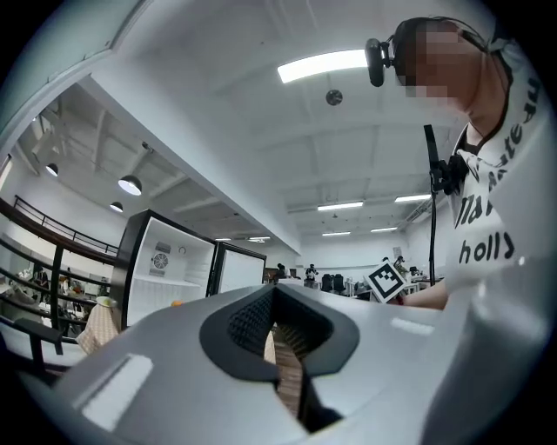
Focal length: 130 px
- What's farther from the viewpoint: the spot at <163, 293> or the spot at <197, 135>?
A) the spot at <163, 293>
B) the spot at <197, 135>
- B) the spot at <197, 135>
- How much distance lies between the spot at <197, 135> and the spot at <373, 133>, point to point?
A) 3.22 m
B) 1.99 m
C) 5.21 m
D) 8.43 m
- A) 3.22 m
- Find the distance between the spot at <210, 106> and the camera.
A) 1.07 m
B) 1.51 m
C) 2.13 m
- B) 1.51 m
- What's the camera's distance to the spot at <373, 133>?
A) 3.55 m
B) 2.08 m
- B) 2.08 m
